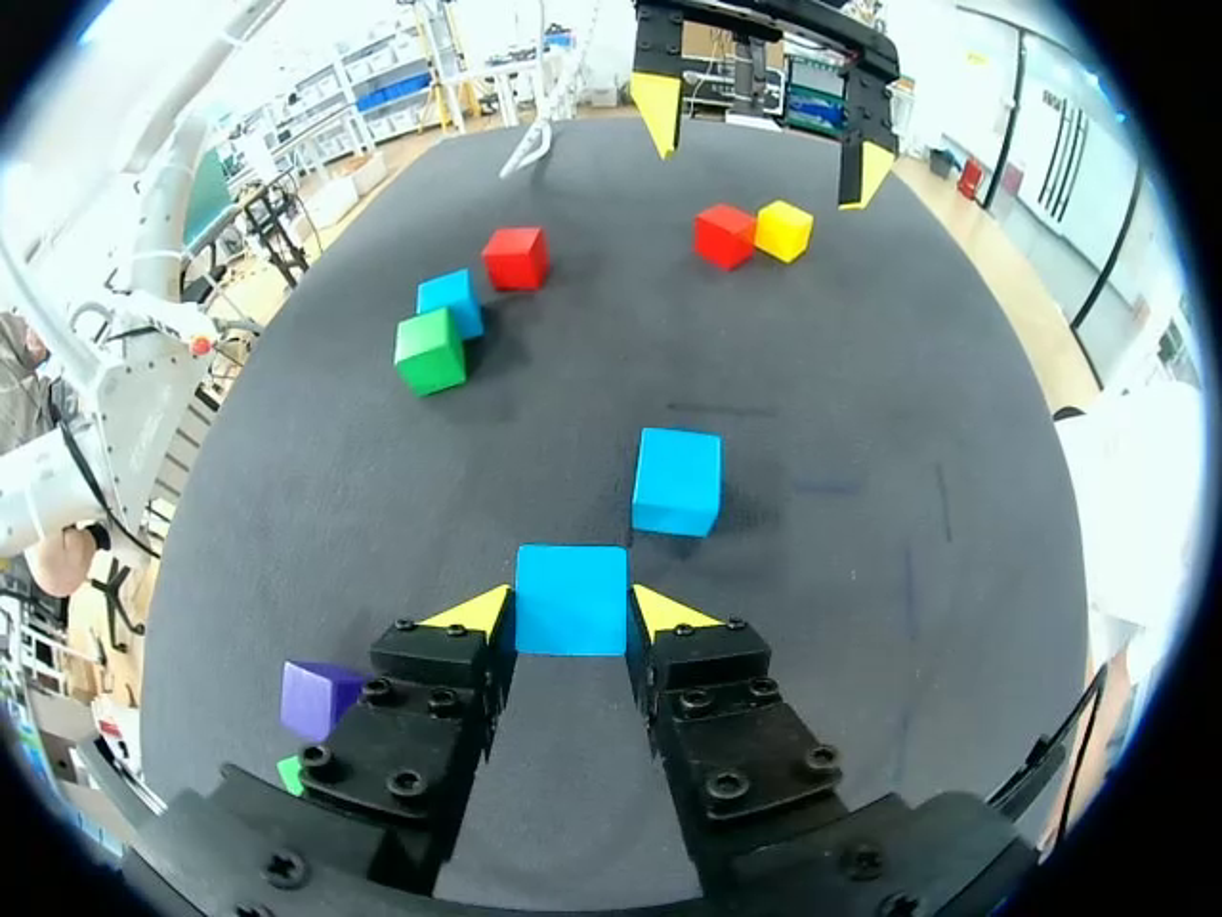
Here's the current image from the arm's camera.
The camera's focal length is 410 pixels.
In top-left-origin pixel coordinates, would checking whether the y of the yellow cube near (x=783, y=228) is below the y of the blue cube near (x=676, y=495) numerically return true?
[A] no [B] yes
B
Would the blue cube near (x=676, y=495) have a bigger row number than the yellow cube near (x=783, y=228) in an image array where row 0 is the top?
[A] no [B] yes
B
Would `dist(the yellow cube near (x=783, y=228)) > dist(the blue cube near (x=676, y=495))` evaluate to true, with dist measured from the camera?
[A] yes [B] no
A
Which sideways nudge to the red cube near (x=516, y=253) is the risky one with the yellow cube near (x=783, y=228) nearby, left or right from the camera's view?
[A] left [B] right
B
